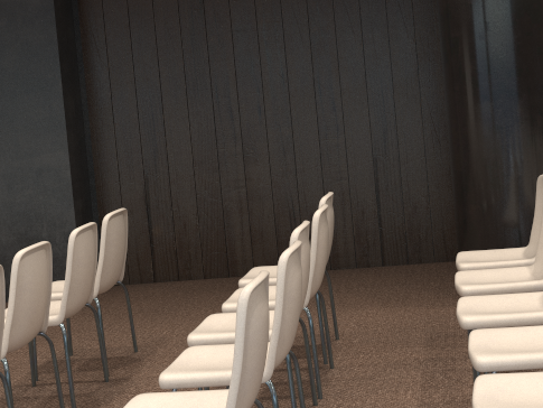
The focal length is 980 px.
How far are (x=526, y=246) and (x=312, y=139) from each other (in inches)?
95.1

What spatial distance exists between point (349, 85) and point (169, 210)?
183 centimetres

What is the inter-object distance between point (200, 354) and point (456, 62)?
3.06 m

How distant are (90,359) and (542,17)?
349 cm

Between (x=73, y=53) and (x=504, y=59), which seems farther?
(x=73, y=53)

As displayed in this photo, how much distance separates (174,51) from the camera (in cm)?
814

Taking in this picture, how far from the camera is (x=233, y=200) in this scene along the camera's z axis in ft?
26.9

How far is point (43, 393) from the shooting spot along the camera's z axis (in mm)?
5406

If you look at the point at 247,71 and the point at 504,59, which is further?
the point at 247,71

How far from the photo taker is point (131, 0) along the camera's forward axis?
8.14 meters

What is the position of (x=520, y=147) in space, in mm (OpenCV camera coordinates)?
(1563, -355, 6081)

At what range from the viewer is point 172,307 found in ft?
24.0

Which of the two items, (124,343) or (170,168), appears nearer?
(124,343)

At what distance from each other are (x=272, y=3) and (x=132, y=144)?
166 cm

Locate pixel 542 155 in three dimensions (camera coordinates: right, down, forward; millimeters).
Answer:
(1712, -307, 6105)

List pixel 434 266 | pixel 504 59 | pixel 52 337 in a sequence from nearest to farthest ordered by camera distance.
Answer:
pixel 504 59
pixel 52 337
pixel 434 266

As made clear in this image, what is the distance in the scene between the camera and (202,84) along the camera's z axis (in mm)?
8139

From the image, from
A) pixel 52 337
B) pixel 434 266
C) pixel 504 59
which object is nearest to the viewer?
pixel 504 59

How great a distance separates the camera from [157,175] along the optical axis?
829 centimetres

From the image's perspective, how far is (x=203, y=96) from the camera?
8.15m

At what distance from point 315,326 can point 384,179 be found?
2090mm

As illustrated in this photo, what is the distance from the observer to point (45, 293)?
4619 mm

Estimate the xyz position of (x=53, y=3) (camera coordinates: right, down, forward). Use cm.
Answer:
(-174, -160, 785)
